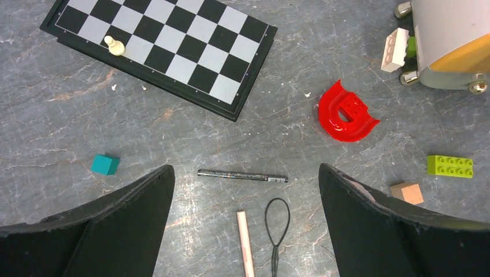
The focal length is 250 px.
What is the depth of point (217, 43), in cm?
37.8
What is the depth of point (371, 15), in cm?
44.5
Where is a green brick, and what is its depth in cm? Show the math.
Location: (444, 165)
Edge pixels: (449, 176), (451, 157)
Apparent size = √((451 - 449)² + (176 - 157)²) = 19 px
True size ≈ 3.1 cm
Distance = focal length × true size / apparent size = 250 × 3.1 / 19 = 40.8 cm
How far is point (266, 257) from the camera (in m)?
0.38
